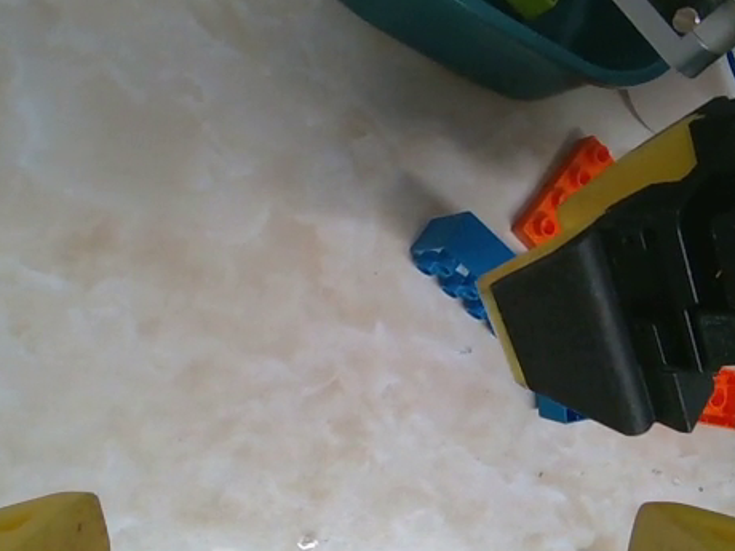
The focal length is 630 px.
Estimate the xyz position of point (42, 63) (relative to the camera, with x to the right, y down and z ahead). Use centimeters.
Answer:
(-11.6, -7.5, 22.4)

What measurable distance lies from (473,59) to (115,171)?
0.15 m

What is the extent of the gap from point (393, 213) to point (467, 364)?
0.253ft

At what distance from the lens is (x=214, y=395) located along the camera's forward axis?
9.56 inches

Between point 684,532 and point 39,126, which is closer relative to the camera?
point 684,532

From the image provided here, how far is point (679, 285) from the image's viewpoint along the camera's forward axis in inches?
5.64

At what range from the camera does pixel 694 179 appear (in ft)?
0.49

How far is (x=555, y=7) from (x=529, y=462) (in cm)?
21.9

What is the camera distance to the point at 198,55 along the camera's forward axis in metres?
0.24

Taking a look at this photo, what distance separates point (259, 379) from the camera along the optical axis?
0.25 meters

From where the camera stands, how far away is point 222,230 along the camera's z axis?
0.25 m

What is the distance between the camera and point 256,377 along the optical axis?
0.25m

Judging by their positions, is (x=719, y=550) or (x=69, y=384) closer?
(x=719, y=550)

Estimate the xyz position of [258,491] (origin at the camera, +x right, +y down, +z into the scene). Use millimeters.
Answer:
(-44, 86, 248)

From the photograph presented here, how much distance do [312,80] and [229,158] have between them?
0.05m

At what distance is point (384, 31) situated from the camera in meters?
0.27

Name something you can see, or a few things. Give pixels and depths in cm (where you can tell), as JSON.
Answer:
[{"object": "teal tub", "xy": [472, 37], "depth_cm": 23.9}, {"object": "blue brick", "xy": [452, 256], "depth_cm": 25.3}, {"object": "orange-red brick", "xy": [563, 190]}]

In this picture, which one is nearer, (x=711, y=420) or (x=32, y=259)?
(x=32, y=259)
